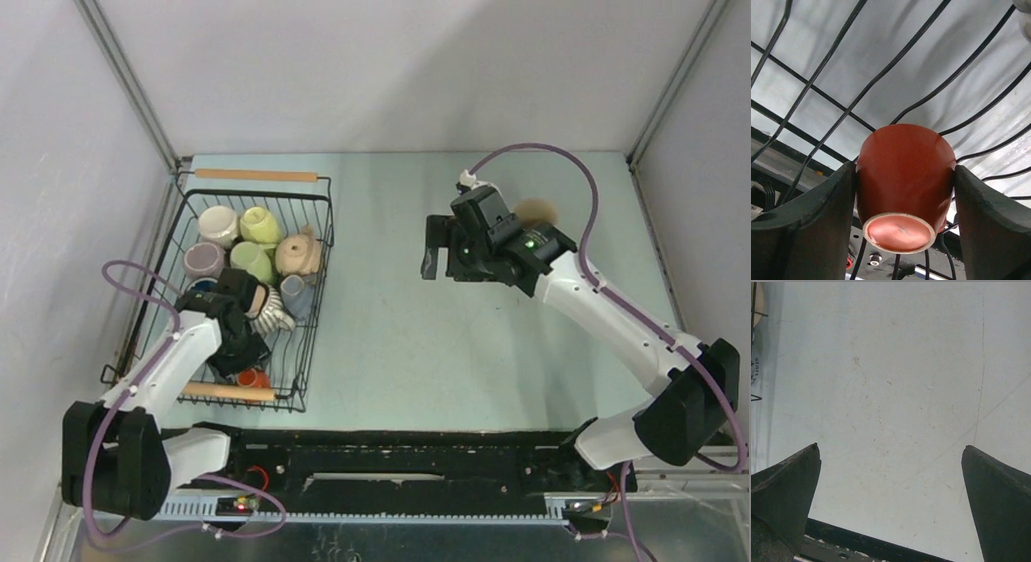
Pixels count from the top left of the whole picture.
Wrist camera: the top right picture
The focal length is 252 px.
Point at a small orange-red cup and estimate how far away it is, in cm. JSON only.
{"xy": [905, 175], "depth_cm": 11.9}
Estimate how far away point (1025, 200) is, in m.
0.227
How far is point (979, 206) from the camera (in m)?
0.092
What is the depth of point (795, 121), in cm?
18.8
